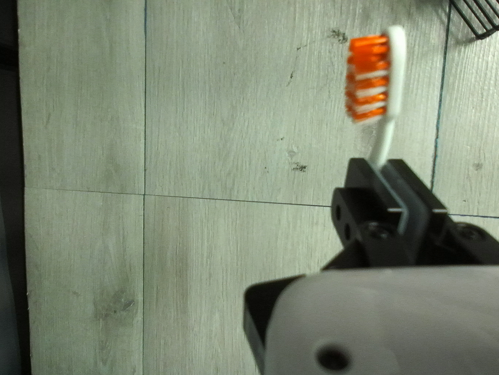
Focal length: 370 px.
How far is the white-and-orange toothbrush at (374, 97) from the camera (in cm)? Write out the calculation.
Physical size ≈ 1.7 cm
Edge pixels: (346, 95), (401, 99)
Apparent size = √((401 - 346)² + (99 - 95)²) = 55 px
Depth = focal length · physical size / apparent size = 370 · 1.7 / 55 = 11.4 cm
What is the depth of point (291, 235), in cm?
41.1
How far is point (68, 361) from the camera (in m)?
0.48
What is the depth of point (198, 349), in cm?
44.8
